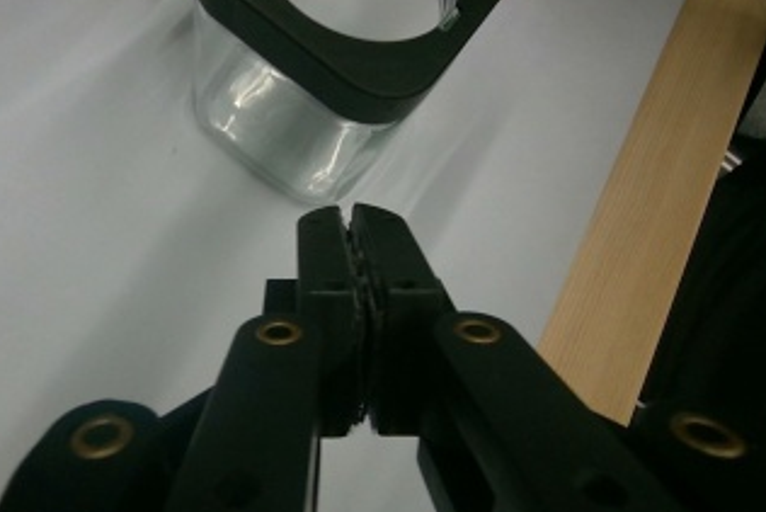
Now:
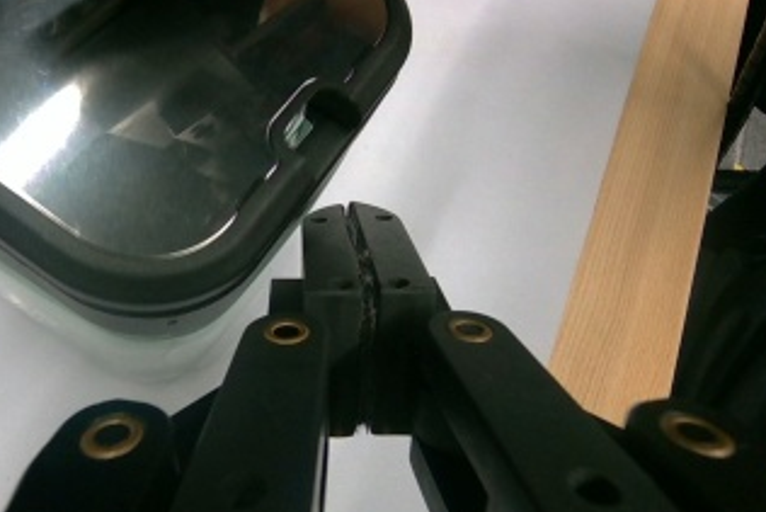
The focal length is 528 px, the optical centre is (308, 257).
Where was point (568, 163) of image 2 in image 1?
[614, 83]
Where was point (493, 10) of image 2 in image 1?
out of view
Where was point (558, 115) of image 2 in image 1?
[609, 44]
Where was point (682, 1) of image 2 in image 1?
out of view
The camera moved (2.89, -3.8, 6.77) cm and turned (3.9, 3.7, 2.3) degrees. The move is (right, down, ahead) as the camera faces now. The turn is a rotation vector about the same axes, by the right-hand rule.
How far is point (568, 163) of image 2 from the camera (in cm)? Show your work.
Same point in image 1: (614, 83)
Lens distortion: small
Corrected for the turn = (614, 83) rotated by (-3.9, -3.7, -2.3) degrees = (558, 116)
Parallax in y = 116 - 163 = -47 px
Pixels from centre = 116 - 257 = -141 px
Depth = (focal length · move down - pixels from centre · move ahead) / parallax = (528 · (-3.8) - (-141) · 6.77) / (-47) = (-2006.4 - (-954.57)) / (-47) = -1051.83 / (-47) = 22.4 cm
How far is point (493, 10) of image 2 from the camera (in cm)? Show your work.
Same point in image 1: out of view, so can't triangulate
Depth by eye ≈ 23.9 cm
